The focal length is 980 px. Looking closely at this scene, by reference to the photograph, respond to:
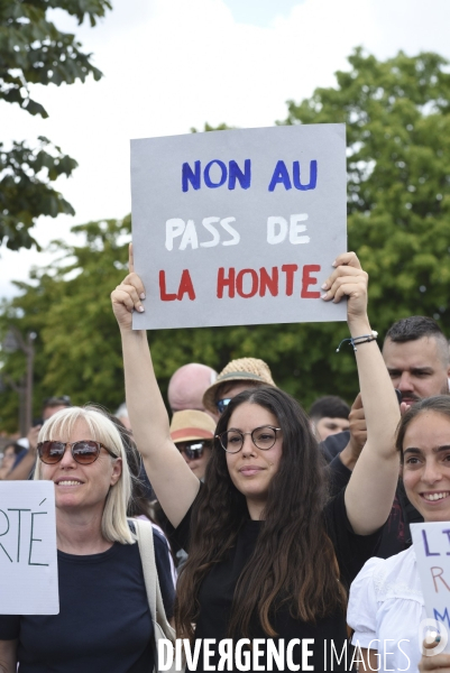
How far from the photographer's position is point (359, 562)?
10.8 feet

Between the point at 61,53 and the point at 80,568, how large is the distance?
16.3 ft

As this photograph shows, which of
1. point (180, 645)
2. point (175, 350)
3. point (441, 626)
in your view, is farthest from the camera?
point (175, 350)

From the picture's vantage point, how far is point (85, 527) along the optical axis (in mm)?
3557

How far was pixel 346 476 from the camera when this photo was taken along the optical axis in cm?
379

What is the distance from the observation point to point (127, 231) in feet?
96.7

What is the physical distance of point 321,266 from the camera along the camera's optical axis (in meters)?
3.32

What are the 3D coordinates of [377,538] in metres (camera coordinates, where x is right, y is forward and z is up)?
(0.51, 3.24, -0.67)

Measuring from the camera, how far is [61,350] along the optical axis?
2861 centimetres

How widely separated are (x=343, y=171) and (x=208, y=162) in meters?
0.50

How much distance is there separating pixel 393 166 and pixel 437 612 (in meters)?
21.1

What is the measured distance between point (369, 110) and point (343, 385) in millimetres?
6682

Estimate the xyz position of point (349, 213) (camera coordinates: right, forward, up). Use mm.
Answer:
(3029, 23719, 2988)

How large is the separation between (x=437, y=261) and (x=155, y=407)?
1852 cm

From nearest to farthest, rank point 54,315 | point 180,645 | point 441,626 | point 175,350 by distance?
point 441,626 → point 180,645 → point 175,350 → point 54,315

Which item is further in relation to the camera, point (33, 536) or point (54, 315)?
point (54, 315)

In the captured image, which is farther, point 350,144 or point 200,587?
point 350,144

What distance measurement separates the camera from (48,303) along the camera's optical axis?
46.3 meters

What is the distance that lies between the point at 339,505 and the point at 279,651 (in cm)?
53

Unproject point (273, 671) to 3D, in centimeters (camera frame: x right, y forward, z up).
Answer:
(15, 300, -103)

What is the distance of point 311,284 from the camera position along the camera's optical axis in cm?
331

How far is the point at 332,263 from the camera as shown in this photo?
10.9ft

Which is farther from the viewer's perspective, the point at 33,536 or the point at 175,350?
the point at 175,350
